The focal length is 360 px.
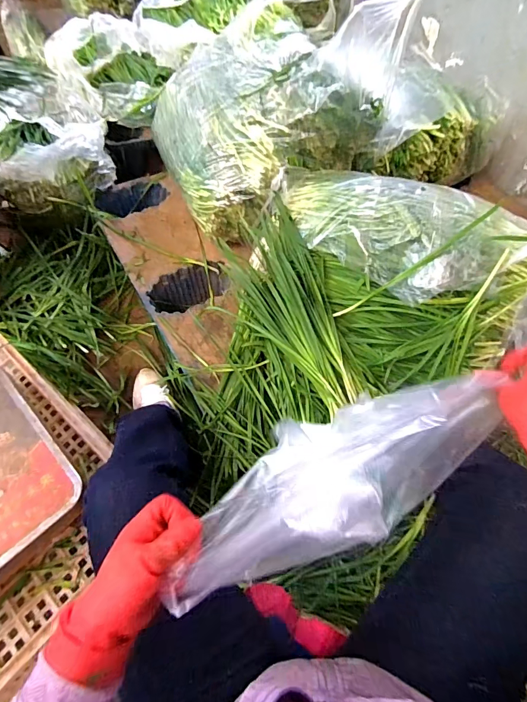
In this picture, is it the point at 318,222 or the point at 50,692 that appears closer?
the point at 50,692

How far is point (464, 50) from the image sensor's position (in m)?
1.086

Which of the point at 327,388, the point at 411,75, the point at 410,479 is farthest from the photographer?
the point at 411,75

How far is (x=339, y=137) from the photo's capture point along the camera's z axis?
2.704 ft

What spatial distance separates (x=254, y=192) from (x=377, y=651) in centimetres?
86.8

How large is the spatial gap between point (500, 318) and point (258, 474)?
0.652 m

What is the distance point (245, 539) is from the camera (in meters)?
0.349

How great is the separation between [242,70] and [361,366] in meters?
0.778

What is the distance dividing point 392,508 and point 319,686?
18.4 centimetres

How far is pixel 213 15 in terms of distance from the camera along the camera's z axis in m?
1.103

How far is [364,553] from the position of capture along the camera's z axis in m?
0.693

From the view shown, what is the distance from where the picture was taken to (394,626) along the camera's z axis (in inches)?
18.23

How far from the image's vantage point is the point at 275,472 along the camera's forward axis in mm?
345

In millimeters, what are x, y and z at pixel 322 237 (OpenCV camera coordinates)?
(121, -231, 738)

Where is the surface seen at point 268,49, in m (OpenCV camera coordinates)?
(0.013, -0.732, 0.884)

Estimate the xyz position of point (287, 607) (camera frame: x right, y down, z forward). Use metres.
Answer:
(0.035, 0.376, 0.524)

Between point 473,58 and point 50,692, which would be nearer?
point 50,692

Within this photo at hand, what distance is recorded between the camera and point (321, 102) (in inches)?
29.43

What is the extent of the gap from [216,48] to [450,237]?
839 mm

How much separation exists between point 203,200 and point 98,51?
2.522 ft

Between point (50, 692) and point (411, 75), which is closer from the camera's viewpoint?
point (50, 692)

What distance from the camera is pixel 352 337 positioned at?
29.71 inches

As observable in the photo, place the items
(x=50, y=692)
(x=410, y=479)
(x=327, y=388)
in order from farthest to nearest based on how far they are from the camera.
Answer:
(x=327, y=388) → (x=410, y=479) → (x=50, y=692)
